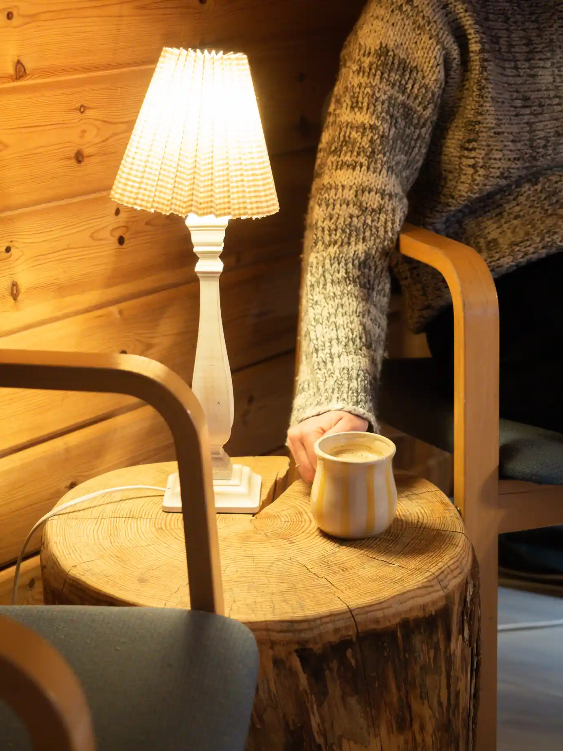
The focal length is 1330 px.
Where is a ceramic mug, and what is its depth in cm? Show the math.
Pixel: (353, 484)
Endpoints: (352, 538), (356, 432)
Span in the image = sqrt((356 - 352)^2 + (538 - 432)^2) = 106 px
Actual span: about 10.3 cm
Distance from the camera = focal length * actual span / span in the image = 1330 * 10.3 / 106 = 129.2 cm
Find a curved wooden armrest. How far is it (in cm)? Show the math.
Pixel: (467, 362)
Endpoints: (451, 240), (471, 524)
Span in the image = sqrt((471 - 451)^2 + (524 - 240)^2) = 285 px
Actual span: about 29.8 cm
Distance from the camera = focal length * actual span / span in the image = 1330 * 29.8 / 285 = 139.1 cm
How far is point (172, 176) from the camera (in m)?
1.346
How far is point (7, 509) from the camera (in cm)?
154.8
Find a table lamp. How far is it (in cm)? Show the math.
Pixel: (204, 190)
Endpoints: (193, 51), (223, 509)
Span in the image = sqrt((223 - 193)^2 + (509 - 51)^2) = 459 px
Actual span: about 46.6 cm
Distance from the camera = focal length * actual span / span in the image = 1330 * 46.6 / 459 = 135.0 cm
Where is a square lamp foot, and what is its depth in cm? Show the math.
Pixel: (224, 492)
Endpoints: (164, 496), (260, 490)
Span in the image = sqrt((260 - 164)^2 + (496 - 490)^2) = 96 px
Actual span: about 10.2 cm
Distance from the camera = focal length * actual span / span in the image = 1330 * 10.2 / 96 = 141.3 cm
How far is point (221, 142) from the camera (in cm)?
134.6
